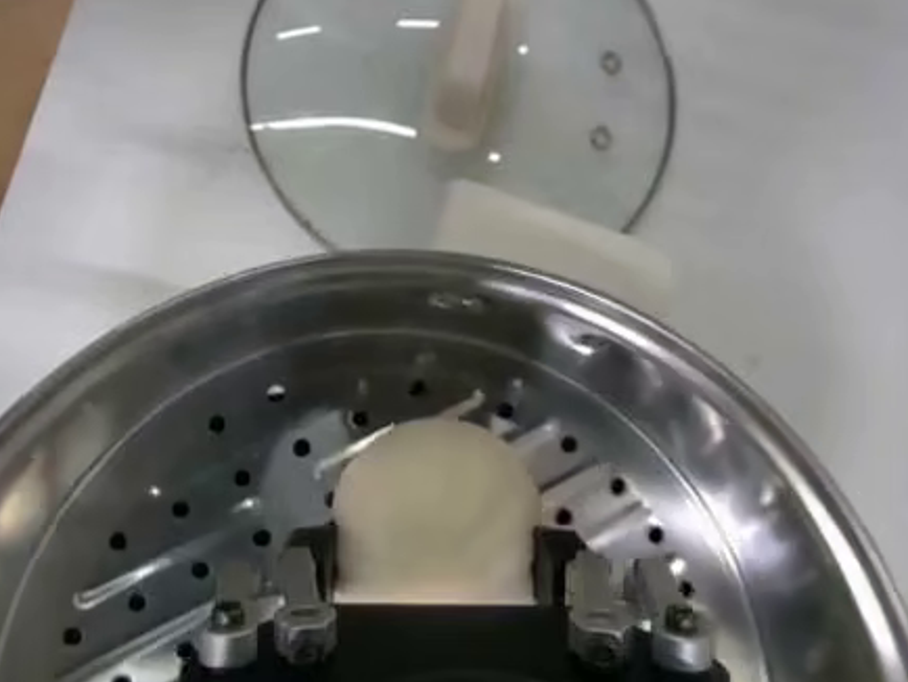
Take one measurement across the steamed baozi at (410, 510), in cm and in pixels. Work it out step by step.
True size ≈ 6.9 cm
Endpoints: (333, 510), (540, 510)
Size in pixels = 540 - 333 = 207 px
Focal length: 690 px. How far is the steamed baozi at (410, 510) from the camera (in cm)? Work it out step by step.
Distance = focal length · true size / size in pixels = 690 · 6.9 / 207 = 23.0 cm
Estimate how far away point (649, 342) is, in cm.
21.6
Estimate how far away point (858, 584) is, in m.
0.19
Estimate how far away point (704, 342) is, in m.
0.43
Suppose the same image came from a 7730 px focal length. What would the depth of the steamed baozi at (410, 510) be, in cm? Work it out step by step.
Distance = focal length · true size / size in pixels = 7730 · 6.9 / 207 = 257.7 cm
